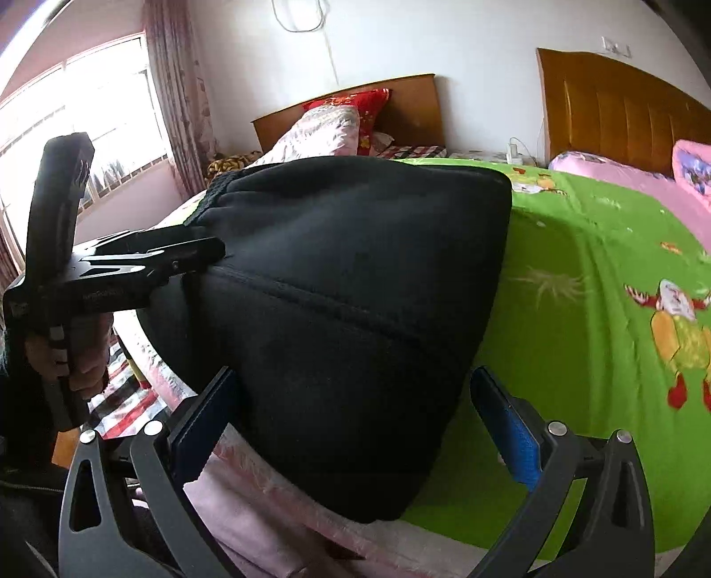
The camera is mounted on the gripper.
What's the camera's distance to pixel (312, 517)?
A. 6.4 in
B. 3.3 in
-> B.
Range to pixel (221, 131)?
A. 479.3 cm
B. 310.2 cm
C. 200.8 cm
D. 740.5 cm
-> C.
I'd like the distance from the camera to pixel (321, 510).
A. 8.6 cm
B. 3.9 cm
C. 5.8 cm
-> A.
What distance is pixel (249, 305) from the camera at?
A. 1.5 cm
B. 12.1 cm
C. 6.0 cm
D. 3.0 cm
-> B.
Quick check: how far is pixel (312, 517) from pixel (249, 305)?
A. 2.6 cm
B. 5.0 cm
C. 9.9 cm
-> C.
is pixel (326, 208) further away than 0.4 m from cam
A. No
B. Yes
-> A.
